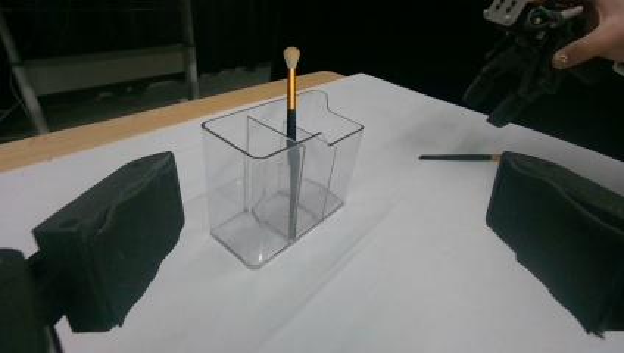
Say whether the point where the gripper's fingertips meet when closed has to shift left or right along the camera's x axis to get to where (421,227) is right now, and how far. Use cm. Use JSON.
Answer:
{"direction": "right", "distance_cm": 9.8}

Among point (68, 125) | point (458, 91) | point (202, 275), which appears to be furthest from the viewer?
point (68, 125)

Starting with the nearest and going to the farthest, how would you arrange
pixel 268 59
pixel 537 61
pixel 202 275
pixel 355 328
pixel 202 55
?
1. pixel 355 328
2. pixel 202 275
3. pixel 537 61
4. pixel 202 55
5. pixel 268 59

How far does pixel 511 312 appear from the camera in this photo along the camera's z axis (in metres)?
0.242

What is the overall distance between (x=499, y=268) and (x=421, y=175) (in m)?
0.144

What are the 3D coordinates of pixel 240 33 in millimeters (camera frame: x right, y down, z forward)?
(-559, -1125, 2491)

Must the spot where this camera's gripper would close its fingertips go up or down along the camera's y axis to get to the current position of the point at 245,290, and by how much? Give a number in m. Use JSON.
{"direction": "down", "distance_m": 0.080}

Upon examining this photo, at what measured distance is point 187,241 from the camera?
26.2 centimetres

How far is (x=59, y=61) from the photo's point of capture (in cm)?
141.4

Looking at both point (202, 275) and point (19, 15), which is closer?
point (202, 275)

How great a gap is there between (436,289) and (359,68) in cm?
120.8

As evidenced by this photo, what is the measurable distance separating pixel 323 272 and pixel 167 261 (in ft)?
0.396

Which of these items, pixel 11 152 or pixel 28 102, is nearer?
pixel 11 152

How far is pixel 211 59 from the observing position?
7.964ft

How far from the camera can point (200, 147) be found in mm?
384

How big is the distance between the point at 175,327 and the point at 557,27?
17.64 inches

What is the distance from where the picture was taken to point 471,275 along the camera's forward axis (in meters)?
0.268

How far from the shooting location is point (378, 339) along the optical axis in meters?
0.212

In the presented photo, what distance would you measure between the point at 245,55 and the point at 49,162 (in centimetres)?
252.1

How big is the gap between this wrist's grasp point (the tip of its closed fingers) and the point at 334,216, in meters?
0.202

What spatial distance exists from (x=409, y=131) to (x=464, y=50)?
2.206ft

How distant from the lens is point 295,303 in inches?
8.92

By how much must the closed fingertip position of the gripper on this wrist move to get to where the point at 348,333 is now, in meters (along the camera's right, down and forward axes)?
(0.014, 0.103, 0.101)

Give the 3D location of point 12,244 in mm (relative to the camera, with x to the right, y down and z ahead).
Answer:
(-226, 52, 240)

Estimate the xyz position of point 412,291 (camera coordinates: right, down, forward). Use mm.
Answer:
(78, 89, 247)

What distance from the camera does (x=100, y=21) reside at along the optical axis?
163.7 centimetres

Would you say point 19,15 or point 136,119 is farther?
point 19,15
